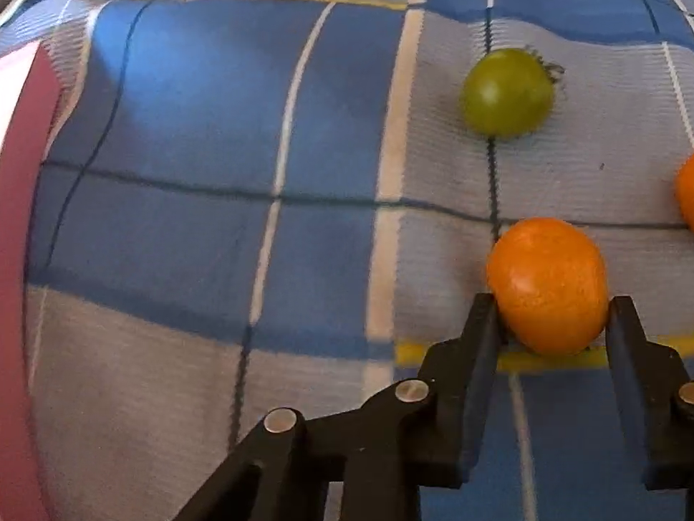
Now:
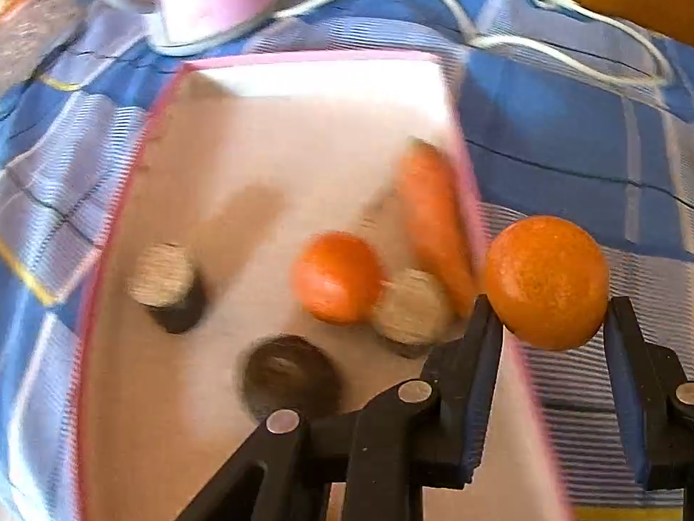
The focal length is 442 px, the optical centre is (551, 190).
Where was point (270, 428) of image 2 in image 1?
on the gripper
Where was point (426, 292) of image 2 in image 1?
out of view
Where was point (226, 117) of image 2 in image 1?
out of view
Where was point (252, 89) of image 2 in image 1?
out of view
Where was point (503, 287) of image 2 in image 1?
moved
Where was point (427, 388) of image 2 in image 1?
on the gripper
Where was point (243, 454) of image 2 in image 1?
on the gripper
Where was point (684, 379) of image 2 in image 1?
on the gripper
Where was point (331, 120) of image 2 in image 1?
out of view
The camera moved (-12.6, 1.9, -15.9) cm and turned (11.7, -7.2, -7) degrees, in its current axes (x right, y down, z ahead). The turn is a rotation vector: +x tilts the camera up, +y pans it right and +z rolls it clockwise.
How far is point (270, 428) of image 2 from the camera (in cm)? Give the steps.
Match in image 1: it moves with the camera, so can't triangulate
Depth by eye ≈ 6.2 cm
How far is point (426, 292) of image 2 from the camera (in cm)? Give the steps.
Match in image 1: out of view, so can't triangulate
Depth by eye ≈ 17.0 cm
